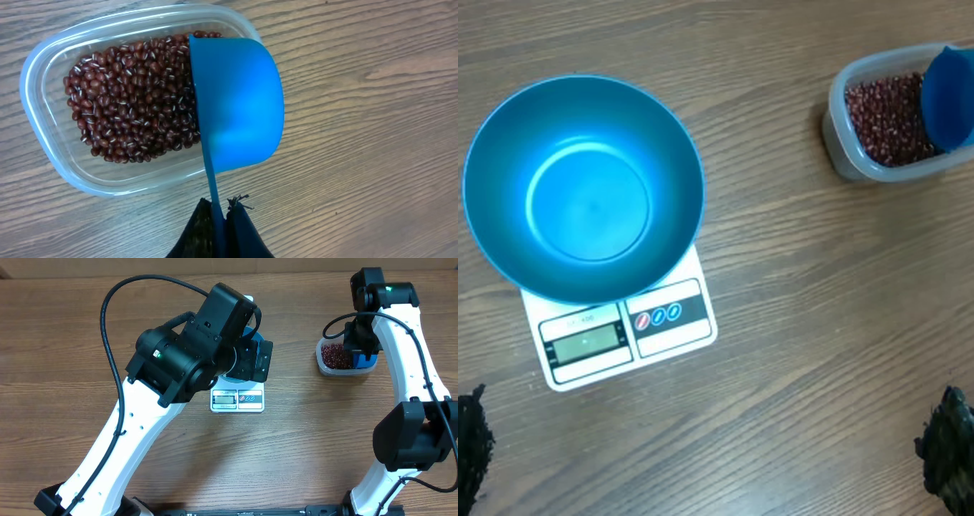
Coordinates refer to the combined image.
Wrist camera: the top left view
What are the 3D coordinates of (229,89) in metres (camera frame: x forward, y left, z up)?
(0.112, -0.001, 0.019)

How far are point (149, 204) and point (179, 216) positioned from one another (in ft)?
0.123

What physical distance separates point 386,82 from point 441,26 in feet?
0.356

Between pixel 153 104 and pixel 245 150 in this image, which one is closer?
pixel 245 150

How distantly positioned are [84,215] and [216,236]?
227 mm

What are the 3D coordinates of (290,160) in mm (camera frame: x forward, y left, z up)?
(291, -80, -41)

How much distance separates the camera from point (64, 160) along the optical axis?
0.488ft

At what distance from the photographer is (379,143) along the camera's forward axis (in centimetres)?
33.0

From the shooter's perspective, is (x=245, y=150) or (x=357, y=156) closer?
(x=245, y=150)

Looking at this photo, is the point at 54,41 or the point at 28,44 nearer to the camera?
the point at 54,41

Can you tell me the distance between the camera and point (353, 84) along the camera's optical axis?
291 millimetres

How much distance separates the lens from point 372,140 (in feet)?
1.061

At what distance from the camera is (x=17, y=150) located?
20.2 cm

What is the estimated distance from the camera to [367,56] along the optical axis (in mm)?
286

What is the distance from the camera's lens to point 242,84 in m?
0.113

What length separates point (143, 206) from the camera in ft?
0.818

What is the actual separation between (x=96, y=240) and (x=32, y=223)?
60 millimetres
